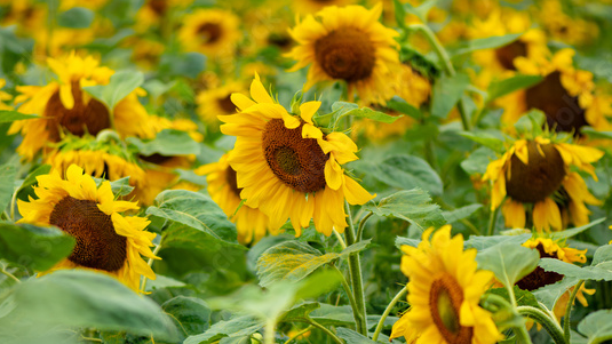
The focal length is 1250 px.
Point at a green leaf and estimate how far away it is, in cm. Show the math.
Pixel: (87, 304)
Endpoints: (14, 292), (167, 317)
Size in pixels = √((167 - 14)² + (317 - 292)²) = 155 px
True size ≈ 13.4 cm
Depth = focal length · true size / size in pixels = 1250 · 13.4 / 155 = 108.1 cm
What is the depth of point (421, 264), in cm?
123.4
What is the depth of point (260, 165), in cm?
160.5
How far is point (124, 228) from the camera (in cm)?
151.0
